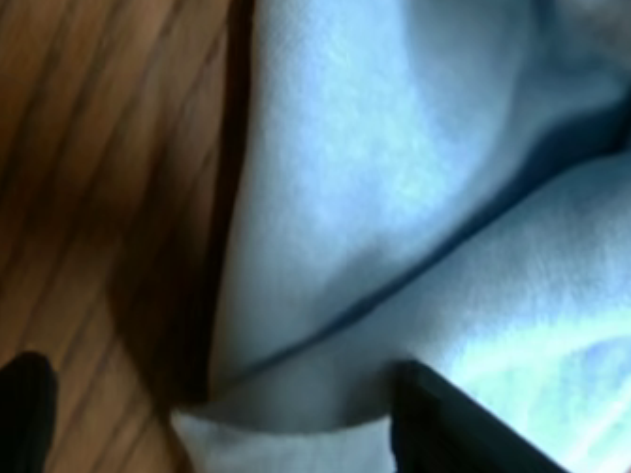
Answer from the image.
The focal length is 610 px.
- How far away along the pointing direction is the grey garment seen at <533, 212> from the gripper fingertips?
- Roughly 2.5 centimetres
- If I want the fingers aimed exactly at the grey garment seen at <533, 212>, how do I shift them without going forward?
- Right by 5.6 centimetres, up by 1.7 centimetres
